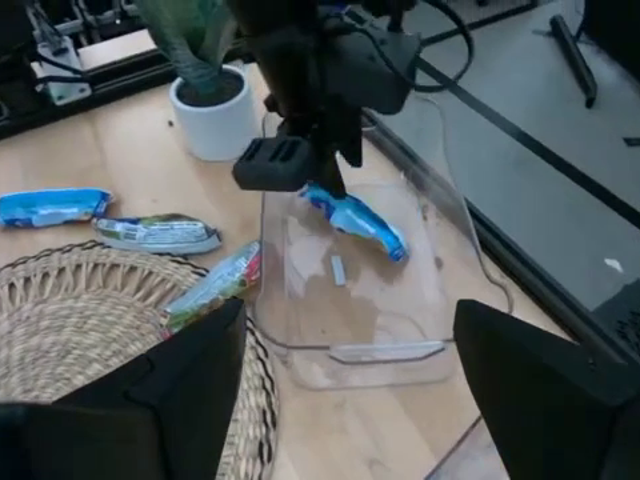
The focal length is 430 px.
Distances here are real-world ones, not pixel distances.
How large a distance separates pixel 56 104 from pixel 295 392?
50.8cm

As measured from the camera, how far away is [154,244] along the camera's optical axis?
1.382ft

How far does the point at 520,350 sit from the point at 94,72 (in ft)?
2.286

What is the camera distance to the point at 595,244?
1.500 m

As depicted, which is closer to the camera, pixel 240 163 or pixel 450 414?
pixel 240 163

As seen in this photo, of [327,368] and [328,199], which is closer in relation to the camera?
[327,368]

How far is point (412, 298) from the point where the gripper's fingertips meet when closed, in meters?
0.303

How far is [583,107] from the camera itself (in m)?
1.945

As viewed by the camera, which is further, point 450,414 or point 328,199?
point 328,199

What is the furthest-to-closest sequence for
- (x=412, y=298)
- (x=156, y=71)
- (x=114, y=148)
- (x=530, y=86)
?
(x=530, y=86), (x=156, y=71), (x=114, y=148), (x=412, y=298)

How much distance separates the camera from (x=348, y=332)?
1.244 ft

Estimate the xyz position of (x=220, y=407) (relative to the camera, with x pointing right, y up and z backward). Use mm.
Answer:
(-19, -33, -83)

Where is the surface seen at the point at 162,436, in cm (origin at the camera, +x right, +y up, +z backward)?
(-2.2, -2.7, -5.8)

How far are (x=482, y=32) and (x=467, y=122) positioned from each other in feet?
2.579

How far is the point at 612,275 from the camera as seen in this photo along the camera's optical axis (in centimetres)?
142.5

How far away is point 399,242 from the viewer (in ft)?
1.350

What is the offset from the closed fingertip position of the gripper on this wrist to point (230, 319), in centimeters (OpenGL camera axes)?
(-2.7, 0.2, 2.0)

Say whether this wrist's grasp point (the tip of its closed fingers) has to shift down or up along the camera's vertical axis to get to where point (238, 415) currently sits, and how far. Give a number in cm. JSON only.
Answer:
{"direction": "down", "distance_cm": 11.7}

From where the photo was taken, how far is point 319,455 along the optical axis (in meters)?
0.318

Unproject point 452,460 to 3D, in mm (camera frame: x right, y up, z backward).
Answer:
(97, -162, -315)

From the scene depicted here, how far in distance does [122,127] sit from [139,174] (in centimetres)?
10.3

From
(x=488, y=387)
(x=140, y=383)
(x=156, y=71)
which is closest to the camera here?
(x=140, y=383)

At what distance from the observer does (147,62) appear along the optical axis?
2.079ft

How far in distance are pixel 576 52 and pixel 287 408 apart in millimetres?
2384

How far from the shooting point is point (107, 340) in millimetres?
371

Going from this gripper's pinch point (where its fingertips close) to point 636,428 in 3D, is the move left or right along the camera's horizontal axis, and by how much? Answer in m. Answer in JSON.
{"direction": "right", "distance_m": 0.033}

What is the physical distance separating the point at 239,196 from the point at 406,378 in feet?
0.859
